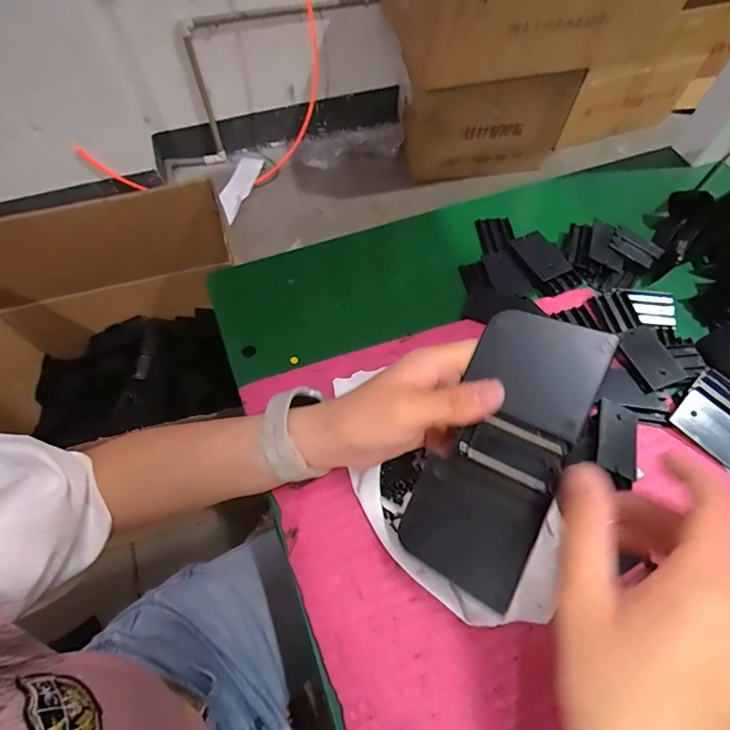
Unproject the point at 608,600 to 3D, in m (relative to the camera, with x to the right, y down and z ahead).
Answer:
(0.098, 0.095, 0.184)

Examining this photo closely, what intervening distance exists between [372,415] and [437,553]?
87mm

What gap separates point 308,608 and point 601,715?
18.1 cm

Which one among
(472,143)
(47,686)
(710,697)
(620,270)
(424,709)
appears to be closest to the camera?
(710,697)

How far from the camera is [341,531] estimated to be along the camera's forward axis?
32.6 cm

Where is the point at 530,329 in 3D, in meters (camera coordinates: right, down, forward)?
(0.097, -0.021, 0.268)

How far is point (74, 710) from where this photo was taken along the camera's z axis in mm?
224

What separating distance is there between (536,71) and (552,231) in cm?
107.8

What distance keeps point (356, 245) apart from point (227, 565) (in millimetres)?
407

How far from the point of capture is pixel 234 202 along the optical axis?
1517mm

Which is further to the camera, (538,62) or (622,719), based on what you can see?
(538,62)

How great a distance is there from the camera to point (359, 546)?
0.322m

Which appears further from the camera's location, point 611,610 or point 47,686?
point 47,686

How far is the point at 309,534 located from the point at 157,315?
3.340ft

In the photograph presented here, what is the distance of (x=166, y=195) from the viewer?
857mm

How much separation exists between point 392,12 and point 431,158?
1.384 feet

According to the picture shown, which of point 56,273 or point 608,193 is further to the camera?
point 56,273

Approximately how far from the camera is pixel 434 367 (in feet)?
0.884

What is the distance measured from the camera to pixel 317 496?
1.103 feet

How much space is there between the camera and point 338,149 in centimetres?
159.9

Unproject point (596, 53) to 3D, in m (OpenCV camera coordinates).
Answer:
(0.675, -0.909, 1.333)

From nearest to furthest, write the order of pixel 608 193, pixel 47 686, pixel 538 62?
pixel 47 686
pixel 608 193
pixel 538 62

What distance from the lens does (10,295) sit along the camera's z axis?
3.219ft
